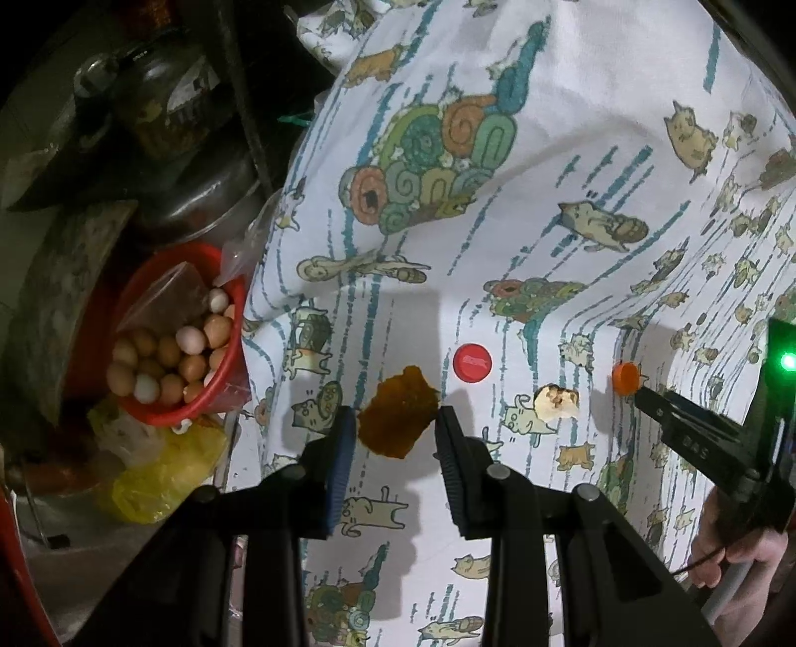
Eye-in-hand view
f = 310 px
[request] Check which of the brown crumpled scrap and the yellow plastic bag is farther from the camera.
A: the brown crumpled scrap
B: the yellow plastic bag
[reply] B
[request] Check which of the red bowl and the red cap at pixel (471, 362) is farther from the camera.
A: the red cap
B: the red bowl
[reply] B
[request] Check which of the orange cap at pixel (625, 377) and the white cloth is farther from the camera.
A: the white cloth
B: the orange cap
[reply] B
